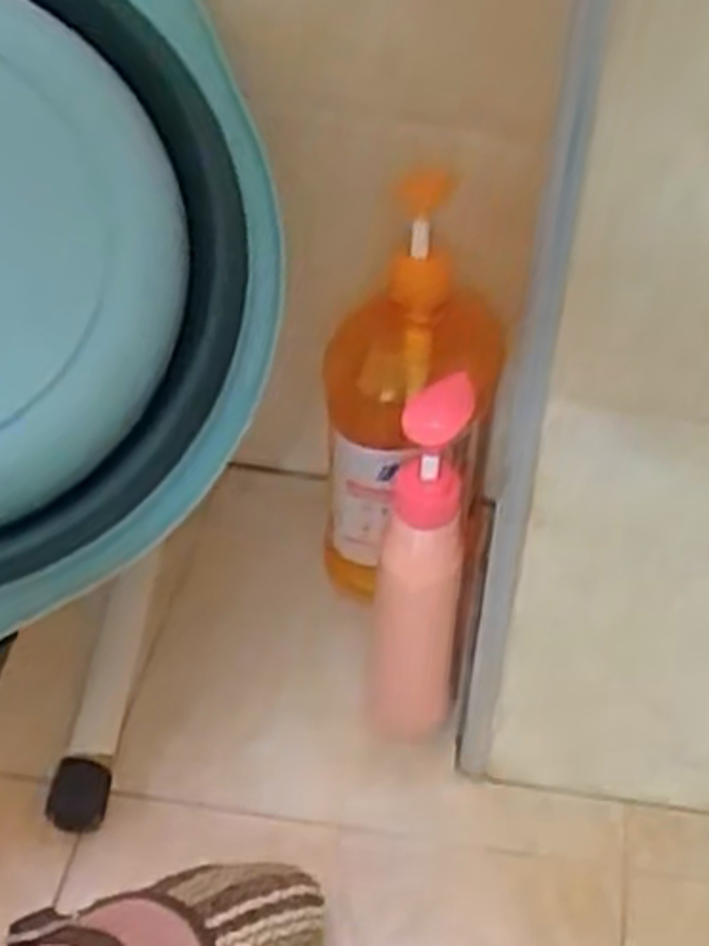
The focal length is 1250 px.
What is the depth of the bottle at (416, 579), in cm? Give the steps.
Edges: (441, 378), (406, 738)
Real size ≈ 20.1 cm
Apparent size = √((441 − 406)² + (738 − 378)²) = 362 px
Depth = focal length × real size ÷ apparent size = 1250 × 20.1 ÷ 362 = 69.4 cm
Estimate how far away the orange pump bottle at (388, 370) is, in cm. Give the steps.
Edges: (434, 167), (359, 598)
Real size ≈ 26.7 cm
Apparent size = √((434 − 359)² + (598 − 167)²) = 437 px
Depth = focal length × real size ÷ apparent size = 1250 × 26.7 ÷ 437 = 76.4 cm
